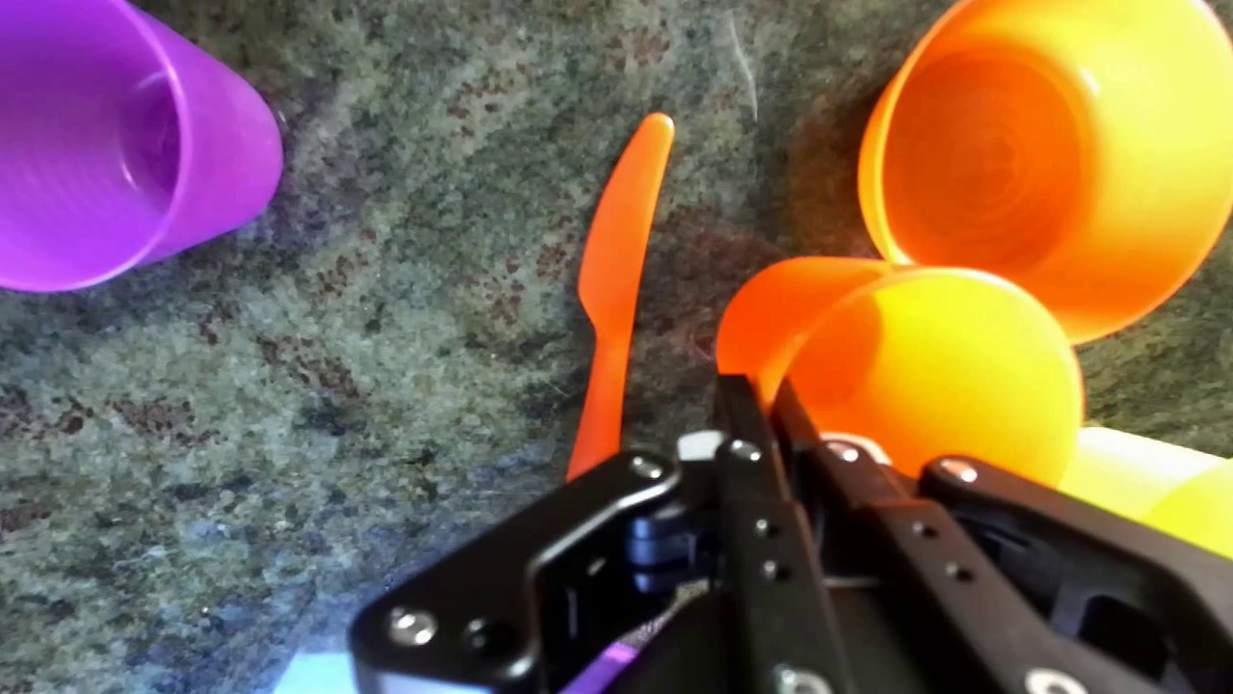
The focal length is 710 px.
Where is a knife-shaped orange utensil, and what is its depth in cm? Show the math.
Pixel: (613, 280)
Endpoints: (577, 289), (637, 300)
Span in pixels = √((637 − 577)² + (300 − 289)²) = 61 px
Actual span ≈ 2.3 cm
Distance from the camera = focal length × actual span / span in pixels = 710 × 2.3 / 61 = 26.8 cm
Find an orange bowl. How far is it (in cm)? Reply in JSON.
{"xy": [1031, 160], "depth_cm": 26.5}
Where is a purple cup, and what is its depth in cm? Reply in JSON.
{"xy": [208, 144], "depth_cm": 17.8}
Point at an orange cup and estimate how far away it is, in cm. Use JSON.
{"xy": [919, 357], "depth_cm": 22.3}
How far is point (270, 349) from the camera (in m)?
0.263
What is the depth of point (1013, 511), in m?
0.109
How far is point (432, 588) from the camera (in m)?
0.091
